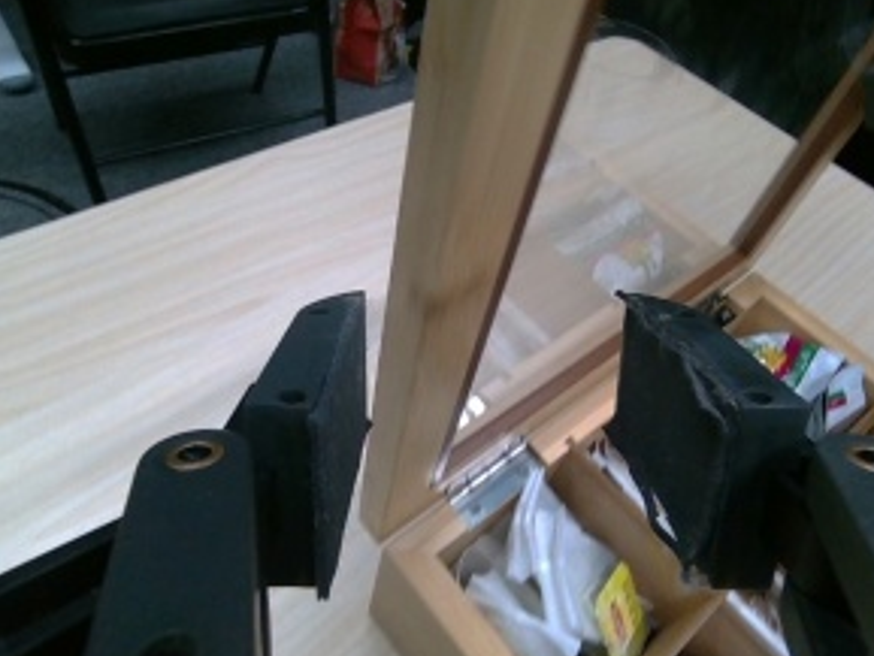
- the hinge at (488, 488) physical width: 1.7cm
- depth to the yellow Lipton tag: 22.1cm
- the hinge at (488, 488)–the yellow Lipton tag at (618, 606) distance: 5.8cm
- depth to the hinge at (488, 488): 23.0cm
